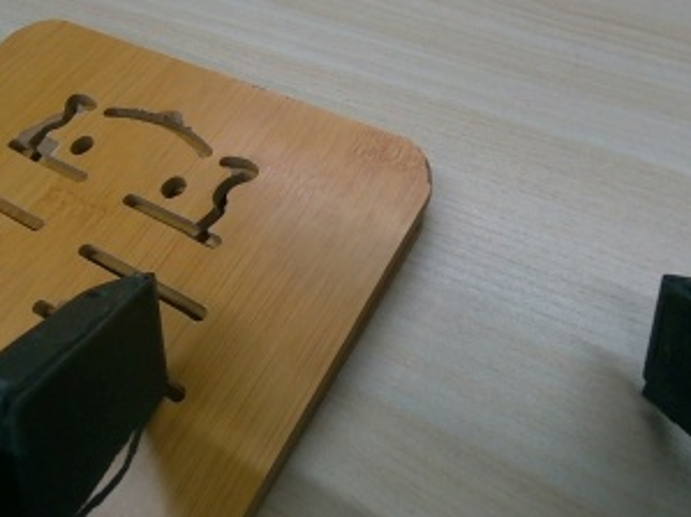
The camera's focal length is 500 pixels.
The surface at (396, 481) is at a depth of 9.7 cm.
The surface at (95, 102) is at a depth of 12.1 cm.
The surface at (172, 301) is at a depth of 9.4 cm.
